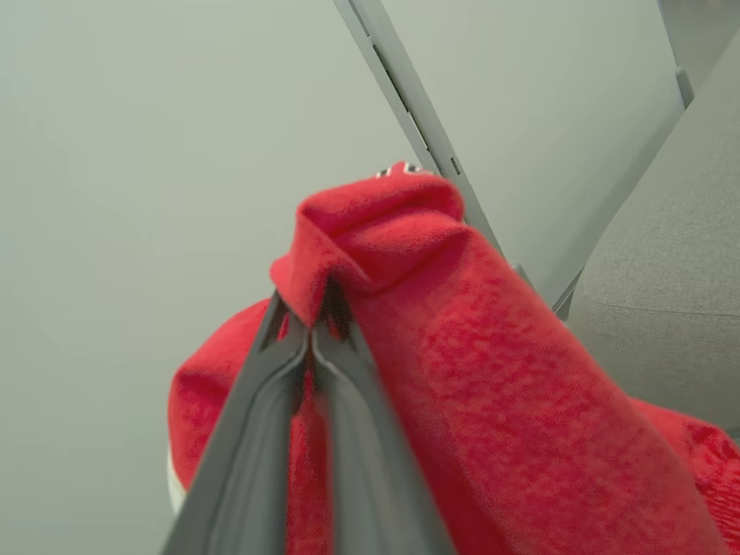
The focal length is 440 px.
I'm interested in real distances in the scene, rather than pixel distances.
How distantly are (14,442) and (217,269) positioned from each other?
0.270 metres

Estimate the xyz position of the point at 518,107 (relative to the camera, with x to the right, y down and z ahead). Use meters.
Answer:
(0.268, -0.311, 0.840)

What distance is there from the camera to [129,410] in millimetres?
447

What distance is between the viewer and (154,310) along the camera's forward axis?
17.96 inches

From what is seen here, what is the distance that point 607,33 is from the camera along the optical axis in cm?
98.8

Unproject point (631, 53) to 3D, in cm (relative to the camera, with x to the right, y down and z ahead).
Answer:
(58.0, -50.1, 104.6)

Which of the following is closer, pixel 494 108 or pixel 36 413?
pixel 36 413

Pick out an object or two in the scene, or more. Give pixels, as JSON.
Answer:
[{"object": "fabric", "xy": [309, 311]}]

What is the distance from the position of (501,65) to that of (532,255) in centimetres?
35.5

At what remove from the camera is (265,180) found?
21.18 inches

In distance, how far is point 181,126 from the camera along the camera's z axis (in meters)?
0.457

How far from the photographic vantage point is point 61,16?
366 millimetres

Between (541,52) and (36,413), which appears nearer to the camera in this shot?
(36,413)

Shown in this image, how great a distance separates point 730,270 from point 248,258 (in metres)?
0.506

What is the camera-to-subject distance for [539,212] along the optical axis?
903 millimetres

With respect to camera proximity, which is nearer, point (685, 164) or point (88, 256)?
point (88, 256)

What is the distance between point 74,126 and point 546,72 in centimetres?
83.2

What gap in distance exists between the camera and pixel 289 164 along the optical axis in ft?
1.835
